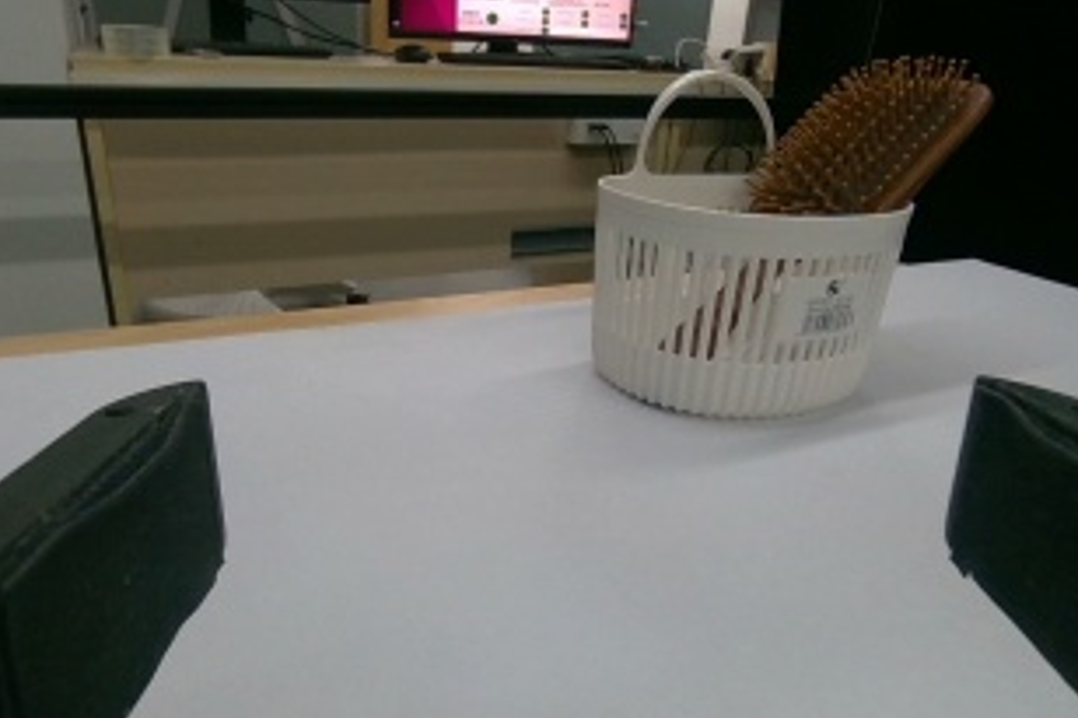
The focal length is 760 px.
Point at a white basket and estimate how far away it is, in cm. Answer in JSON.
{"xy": [740, 295], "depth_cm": 34.0}
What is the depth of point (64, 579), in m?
0.06
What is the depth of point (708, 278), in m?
0.34
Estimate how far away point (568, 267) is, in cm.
176.5
